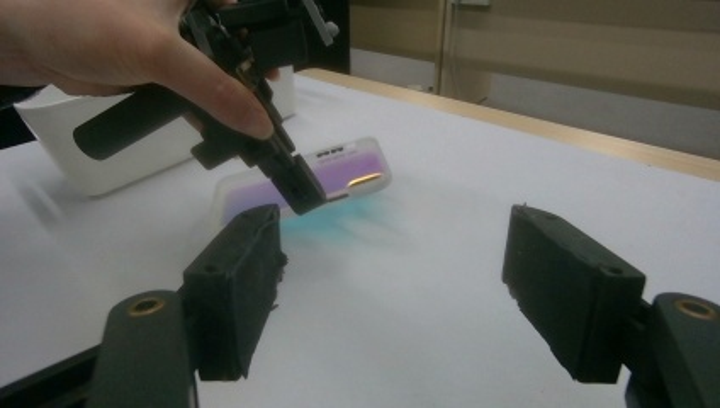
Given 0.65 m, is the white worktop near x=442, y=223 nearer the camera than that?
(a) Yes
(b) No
a
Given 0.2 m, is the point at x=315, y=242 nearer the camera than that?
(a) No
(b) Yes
a
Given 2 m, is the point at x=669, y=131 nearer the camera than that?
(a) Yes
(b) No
a
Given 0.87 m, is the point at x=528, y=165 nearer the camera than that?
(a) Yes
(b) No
a
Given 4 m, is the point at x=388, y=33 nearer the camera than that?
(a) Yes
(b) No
a
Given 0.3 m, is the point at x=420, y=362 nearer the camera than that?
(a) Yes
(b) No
a
